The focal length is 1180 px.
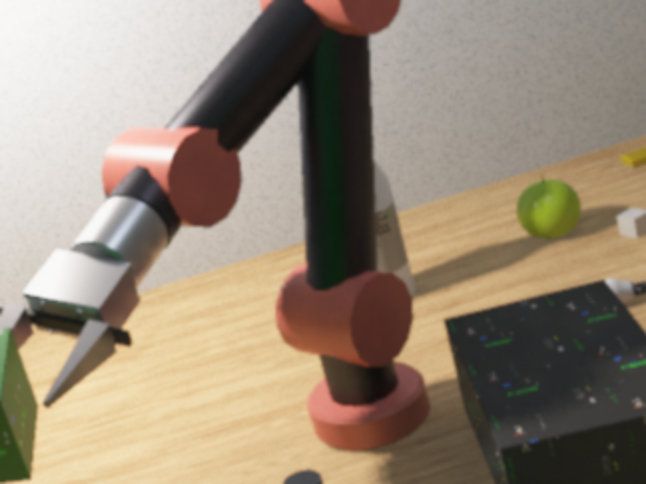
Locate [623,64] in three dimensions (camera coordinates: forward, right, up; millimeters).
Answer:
(1629, 386, 231)

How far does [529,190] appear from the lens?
4.659 feet

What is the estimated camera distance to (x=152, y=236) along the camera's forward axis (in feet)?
3.152

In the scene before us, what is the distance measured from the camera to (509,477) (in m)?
0.893

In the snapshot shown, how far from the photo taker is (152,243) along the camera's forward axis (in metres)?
0.960

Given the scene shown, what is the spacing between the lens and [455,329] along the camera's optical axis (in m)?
1.071

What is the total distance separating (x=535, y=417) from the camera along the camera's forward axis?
2.994ft

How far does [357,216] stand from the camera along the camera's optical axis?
106.5 cm

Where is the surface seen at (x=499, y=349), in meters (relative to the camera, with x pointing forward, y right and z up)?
(1.020, 0.145, -0.091)

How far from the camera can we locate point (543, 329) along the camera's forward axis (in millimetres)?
1034

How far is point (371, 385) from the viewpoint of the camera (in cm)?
110.3

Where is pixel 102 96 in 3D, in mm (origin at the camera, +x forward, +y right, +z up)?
(1498, -282, 188)
